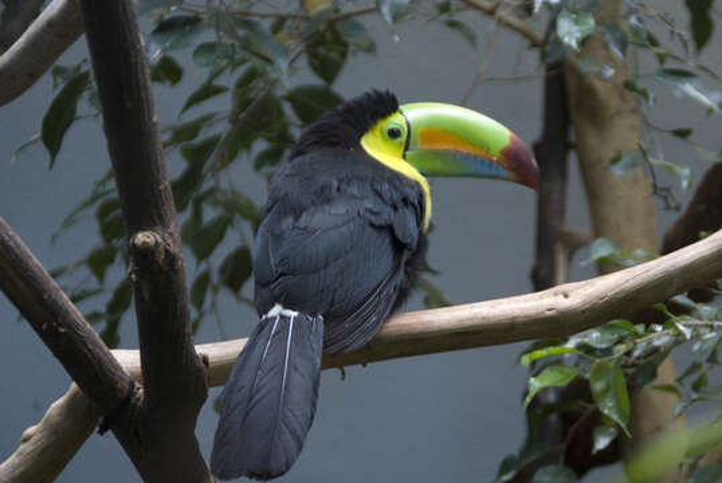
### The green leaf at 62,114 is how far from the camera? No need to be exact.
approx. 1088 millimeters

